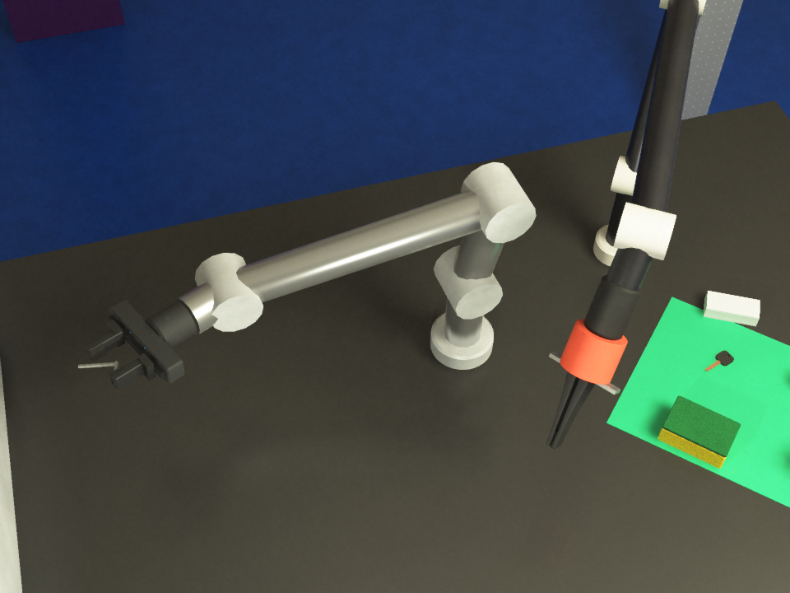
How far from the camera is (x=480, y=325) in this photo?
1658 millimetres

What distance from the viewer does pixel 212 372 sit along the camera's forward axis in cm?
168.8

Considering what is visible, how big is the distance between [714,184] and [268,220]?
0.803 m

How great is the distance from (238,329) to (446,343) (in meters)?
0.342

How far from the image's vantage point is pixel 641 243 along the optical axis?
1.300 meters

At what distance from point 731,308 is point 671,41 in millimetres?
486

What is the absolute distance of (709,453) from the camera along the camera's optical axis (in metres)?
1.577

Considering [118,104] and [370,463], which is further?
[118,104]

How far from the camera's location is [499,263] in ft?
6.015

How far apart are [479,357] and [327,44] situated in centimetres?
196.0

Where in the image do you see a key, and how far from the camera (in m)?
(722, 360), 1.710 m

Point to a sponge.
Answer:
(699, 431)

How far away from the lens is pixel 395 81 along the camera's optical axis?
328.9 centimetres

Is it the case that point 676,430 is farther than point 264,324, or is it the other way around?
point 264,324

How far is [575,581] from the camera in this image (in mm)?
1483

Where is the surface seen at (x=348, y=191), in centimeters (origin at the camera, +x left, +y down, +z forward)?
(8.3, -18.7, 193.2)

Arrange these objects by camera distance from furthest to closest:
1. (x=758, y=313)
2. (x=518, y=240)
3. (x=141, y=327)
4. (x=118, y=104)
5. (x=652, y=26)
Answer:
(x=652, y=26) → (x=118, y=104) → (x=518, y=240) → (x=758, y=313) → (x=141, y=327)

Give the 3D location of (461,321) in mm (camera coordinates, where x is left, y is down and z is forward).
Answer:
(-100, 38, 1630)

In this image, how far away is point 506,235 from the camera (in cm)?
147.8
